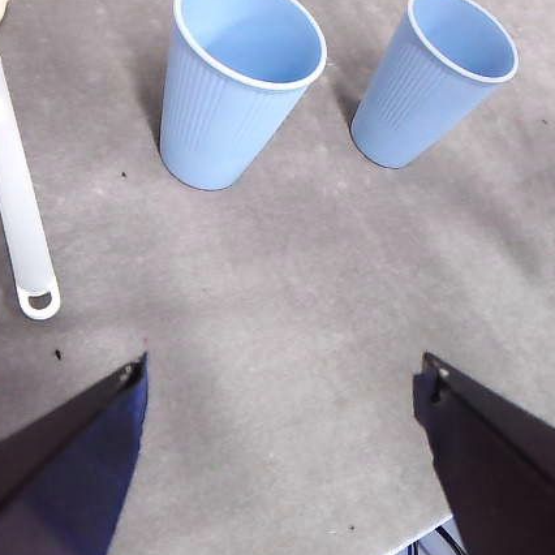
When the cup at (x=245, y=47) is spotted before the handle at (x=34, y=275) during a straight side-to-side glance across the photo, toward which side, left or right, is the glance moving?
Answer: Left.
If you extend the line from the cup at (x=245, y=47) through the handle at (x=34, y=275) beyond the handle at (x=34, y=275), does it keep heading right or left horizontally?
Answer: Left.
